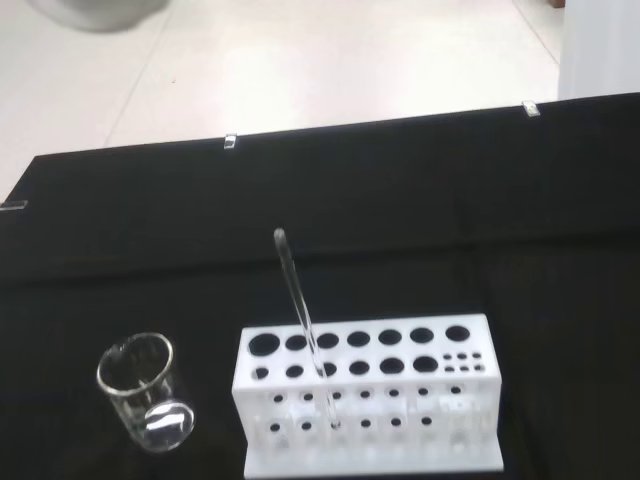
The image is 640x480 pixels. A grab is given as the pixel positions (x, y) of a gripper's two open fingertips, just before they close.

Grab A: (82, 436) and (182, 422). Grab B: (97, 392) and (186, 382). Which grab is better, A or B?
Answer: B

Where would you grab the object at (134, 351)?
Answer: [[95, 405], [188, 358]]

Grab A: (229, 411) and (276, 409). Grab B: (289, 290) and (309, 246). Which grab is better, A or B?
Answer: B

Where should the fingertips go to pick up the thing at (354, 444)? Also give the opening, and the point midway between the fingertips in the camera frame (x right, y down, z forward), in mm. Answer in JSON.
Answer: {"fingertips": [[280, 291], [309, 246]], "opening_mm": 50, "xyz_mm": [-20, 20, 444]}

